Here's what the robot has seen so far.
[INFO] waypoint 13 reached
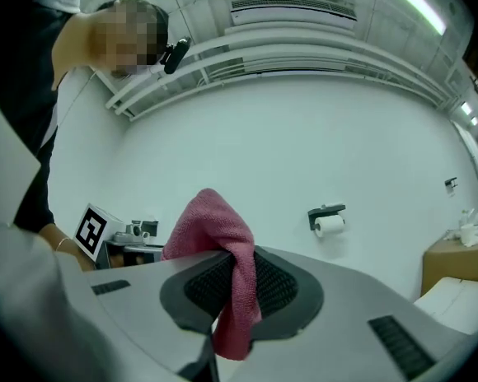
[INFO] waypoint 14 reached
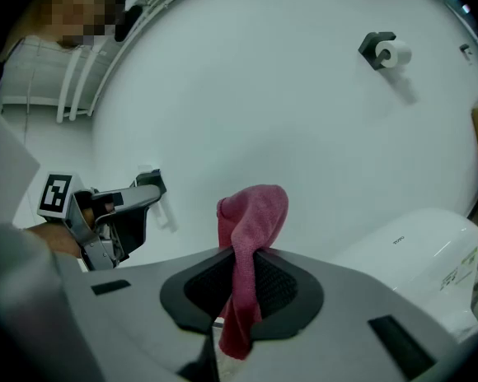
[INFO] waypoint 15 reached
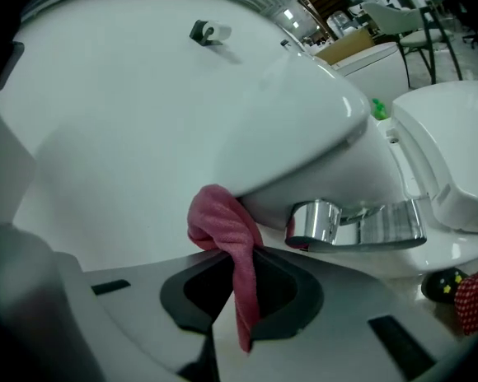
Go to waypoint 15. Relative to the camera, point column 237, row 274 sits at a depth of 9.3 cm.
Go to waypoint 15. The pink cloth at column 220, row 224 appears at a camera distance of 10.0 cm.
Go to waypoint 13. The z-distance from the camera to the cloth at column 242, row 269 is 9.0 cm.
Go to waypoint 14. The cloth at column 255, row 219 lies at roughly 10.2 cm from the camera.
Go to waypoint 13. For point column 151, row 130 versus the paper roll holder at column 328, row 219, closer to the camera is the paper roll holder at column 328, row 219.
